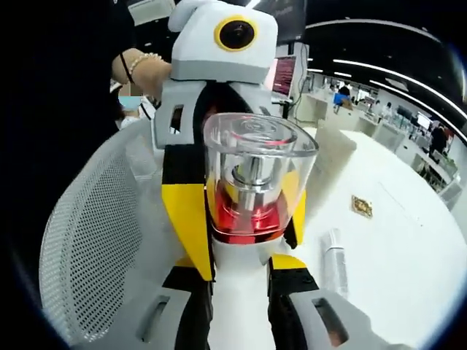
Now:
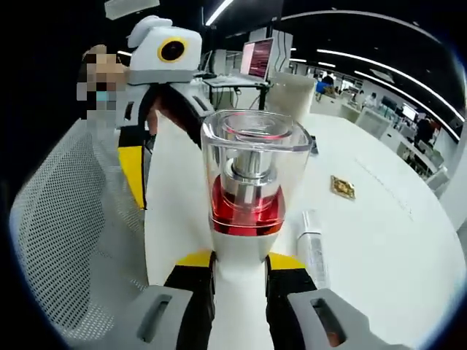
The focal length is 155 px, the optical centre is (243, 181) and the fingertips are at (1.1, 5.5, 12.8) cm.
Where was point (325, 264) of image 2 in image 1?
[346, 274]
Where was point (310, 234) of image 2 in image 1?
[335, 249]
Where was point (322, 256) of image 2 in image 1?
[345, 268]
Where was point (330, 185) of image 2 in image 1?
[351, 204]
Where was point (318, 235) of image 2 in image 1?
[342, 250]
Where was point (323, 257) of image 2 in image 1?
[345, 269]
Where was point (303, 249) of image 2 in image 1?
[329, 262]
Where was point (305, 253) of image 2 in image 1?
[331, 265]
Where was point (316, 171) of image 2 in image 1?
[339, 192]
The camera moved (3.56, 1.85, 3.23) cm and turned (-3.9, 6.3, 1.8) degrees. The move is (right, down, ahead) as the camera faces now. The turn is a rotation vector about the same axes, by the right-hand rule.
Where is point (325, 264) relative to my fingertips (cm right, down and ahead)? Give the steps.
In image 1: (346, 274)
Lens distortion: too large to triangulate
Depth ≈ 14.1 cm
Right of the camera ≈ 9.4 cm
Down from the camera ≈ 9.5 cm
From the fingertips = (right, down, depth) - fingertips = (9.4, 9.5, 14.1) - (1.1, 5.5, 12.8) = (8.3, 4.0, 1.3) cm
Is that point where the fingertips would close? no
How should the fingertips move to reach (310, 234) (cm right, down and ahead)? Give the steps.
In image 1: (335, 249)
Lens distortion: too large to triangulate
Depth ≈ 17.2 cm
Right of the camera ≈ 8.4 cm
Down from the camera ≈ 6.6 cm
From the fingertips = (right, down, depth) - fingertips = (8.4, 6.6, 17.2) - (1.1, 5.5, 12.8) = (7.3, 1.1, 4.4) cm
Is that point where the fingertips would close? no
